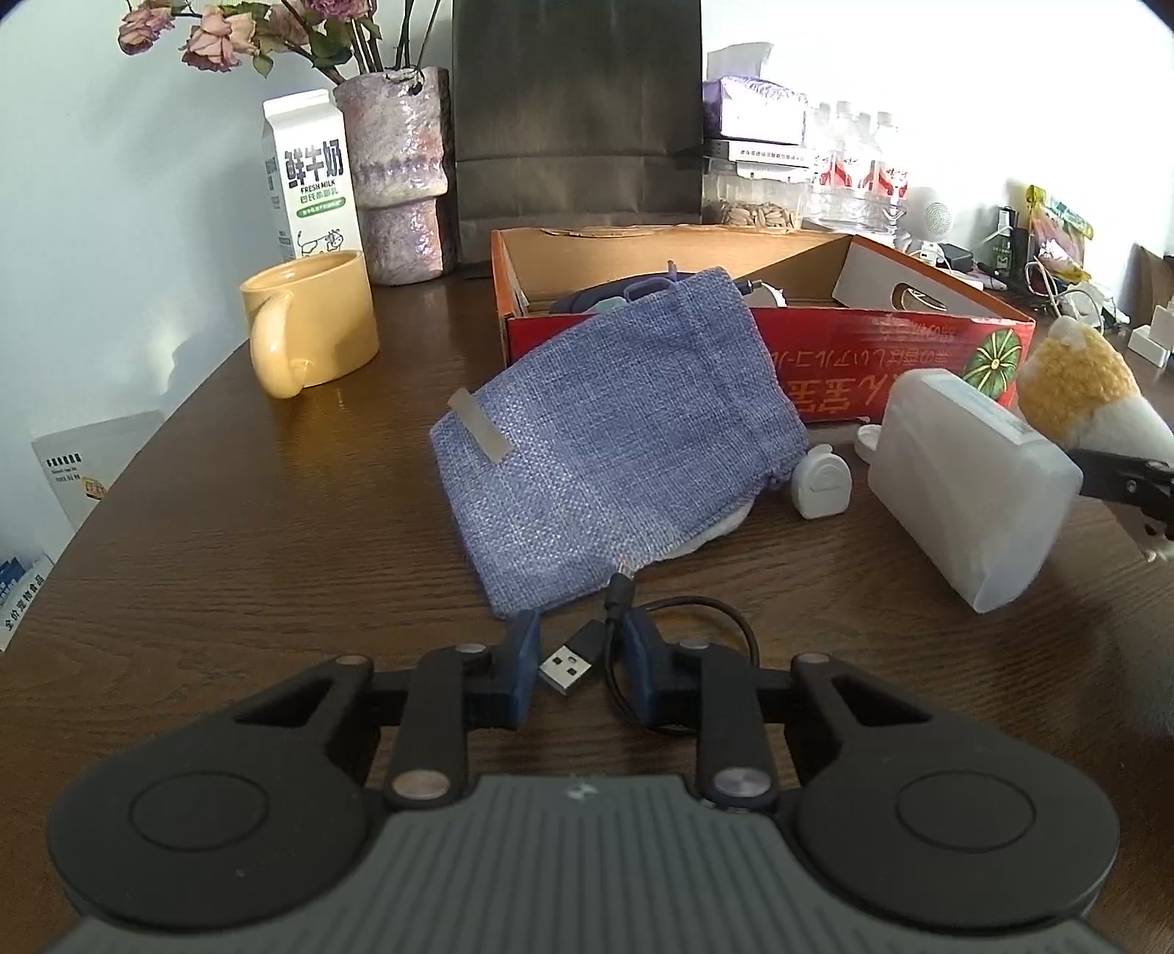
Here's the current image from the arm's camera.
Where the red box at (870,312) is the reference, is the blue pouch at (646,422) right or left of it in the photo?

left

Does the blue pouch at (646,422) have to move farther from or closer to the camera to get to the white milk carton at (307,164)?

farther

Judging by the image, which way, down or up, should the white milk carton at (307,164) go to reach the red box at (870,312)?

down

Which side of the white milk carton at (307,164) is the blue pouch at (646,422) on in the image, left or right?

right

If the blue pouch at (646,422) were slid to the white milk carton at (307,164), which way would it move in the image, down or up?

up

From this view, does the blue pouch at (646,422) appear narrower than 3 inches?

No

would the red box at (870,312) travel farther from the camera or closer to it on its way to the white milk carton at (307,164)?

farther

